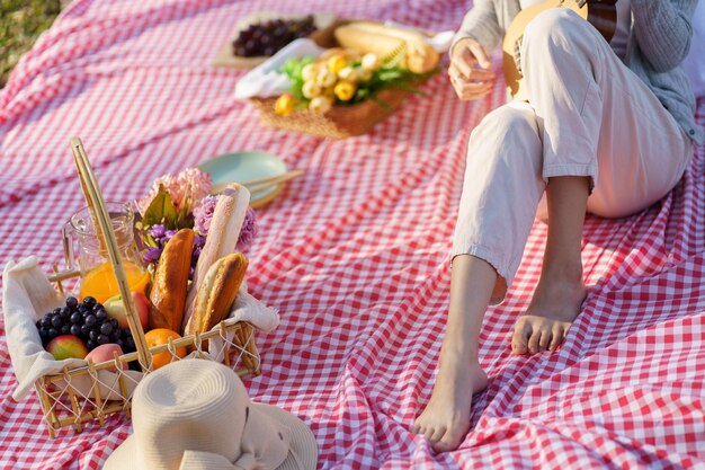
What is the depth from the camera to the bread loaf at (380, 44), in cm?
332.0
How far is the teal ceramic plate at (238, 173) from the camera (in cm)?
303.1
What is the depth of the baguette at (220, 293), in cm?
198.1
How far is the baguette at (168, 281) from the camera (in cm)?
206.4
